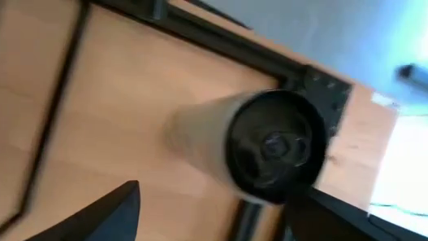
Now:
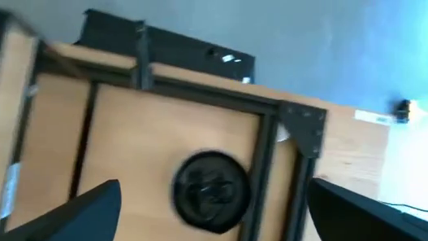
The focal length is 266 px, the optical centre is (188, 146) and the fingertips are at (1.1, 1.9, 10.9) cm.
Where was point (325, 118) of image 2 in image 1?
[348, 93]
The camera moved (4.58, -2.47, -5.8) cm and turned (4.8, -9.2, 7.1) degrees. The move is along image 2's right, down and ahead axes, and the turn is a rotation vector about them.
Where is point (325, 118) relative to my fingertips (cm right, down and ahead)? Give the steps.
Same point in image 1: (348, 93)
Lens distortion: small
Without the rotation = (348, 93) rotated by (-4.8, 9.2, -7.1) degrees = (402, 87)
Disparity in x = 402 - 325 = 77 px
Pixels from centre = 402 - 188 = 214 px
Depth = (focal length × move right - pixels from centre × move ahead) / disparity = (266 × 4.58 - 214 × (-5.8)) / 77 = (1218.28 - (-1241.2)) / 77 = 2459.48 / 77 = 31.9 cm
Right of the camera ≈ 16.6 cm
Down from the camera ≈ -3.3 cm
From the fingertips = (right, down, depth) - fingertips = (16.6, -3.3, 31.9) - (1.1, 1.9, 10.9) = (15.5, -5.2, 21.0) cm
Would closing now pinch that exact spot? no
